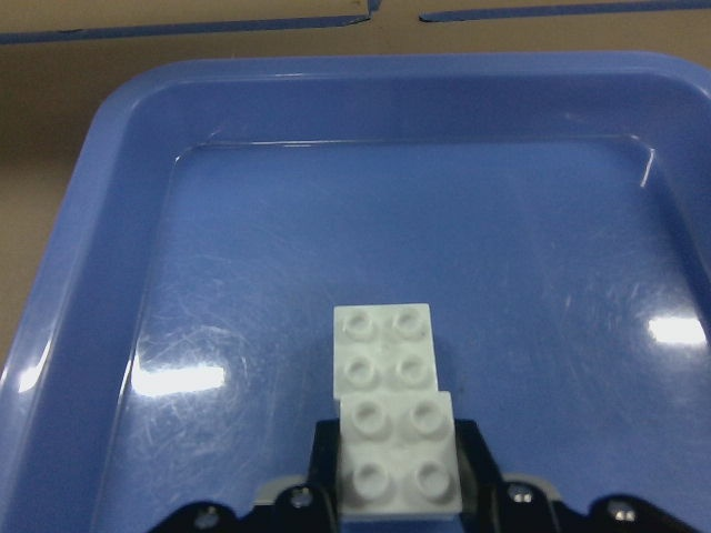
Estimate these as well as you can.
Pixel (48, 281) is at a depth of 7 inches.
Relative to the camera, pixel (279, 123) sits at a depth of 9 inches.
Pixel (412, 374) lies at roughly 6 inches from the camera.
A straight line from pixel (641, 277) to pixel (48, 281) would be 8 inches long.
The distance from the camera to pixel (633, 199) is 9 inches.
